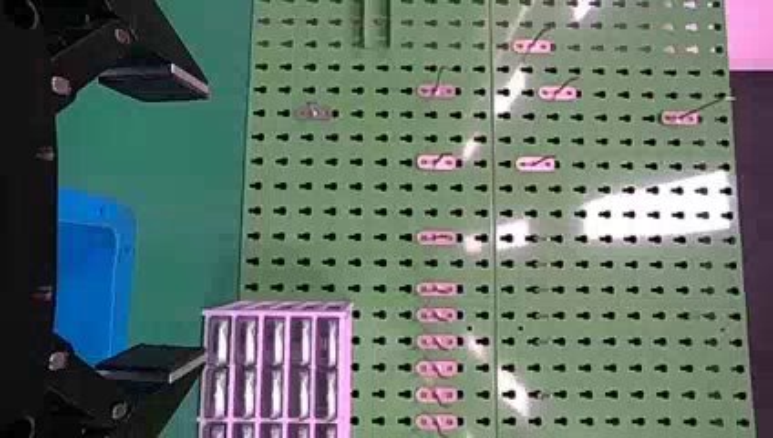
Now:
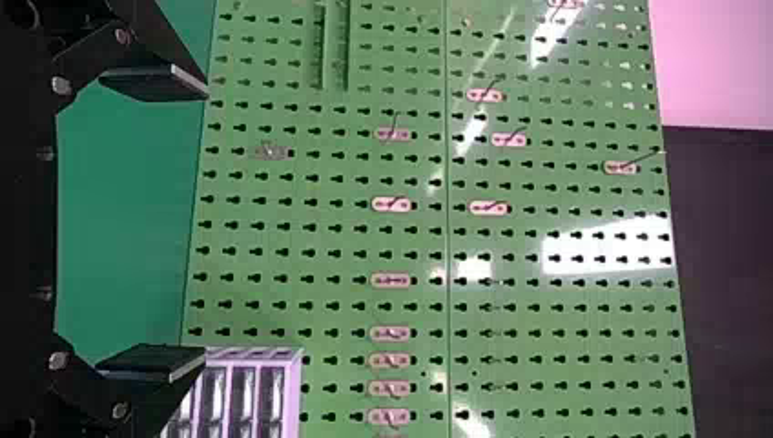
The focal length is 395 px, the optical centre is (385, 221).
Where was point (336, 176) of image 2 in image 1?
[380, 135]
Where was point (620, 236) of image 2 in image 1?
[677, 190]
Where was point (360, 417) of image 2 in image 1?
[408, 367]
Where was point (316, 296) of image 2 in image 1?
[364, 253]
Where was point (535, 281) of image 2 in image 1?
[583, 238]
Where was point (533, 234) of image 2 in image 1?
[582, 190]
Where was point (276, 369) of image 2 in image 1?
[331, 319]
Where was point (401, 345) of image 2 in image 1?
[448, 301]
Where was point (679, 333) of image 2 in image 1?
[738, 290]
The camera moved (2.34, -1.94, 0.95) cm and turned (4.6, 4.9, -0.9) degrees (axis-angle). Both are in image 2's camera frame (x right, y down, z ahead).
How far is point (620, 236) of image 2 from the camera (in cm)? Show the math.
Match in image 1: (677, 190)
Lens distortion: small
Corrected for the turn = (677, 190) rotated by (-4.6, -4.9, 0.9) degrees = (627, 227)
Shift in y = 227 - 236 = -9 px, too small to triangulate
Depth ≈ 83.8 cm
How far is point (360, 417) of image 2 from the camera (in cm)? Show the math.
Match in image 1: (408, 367)
Lens distortion: small
Corrected for the turn = (408, 367) rotated by (-4.6, -4.9, 0.9) degrees = (372, 404)
Shift in y = 404 - 417 = -13 px
Pixels from centre = 404 - 221 = 183 px
Depth = (focal length · move down - pixels from centre · move ahead) / shift = (395 · (-1.94) - 183 · 0.95) / (-13) = (-766.3 - 173.85) / (-13) = -940.15 / (-13) = 72.3 cm
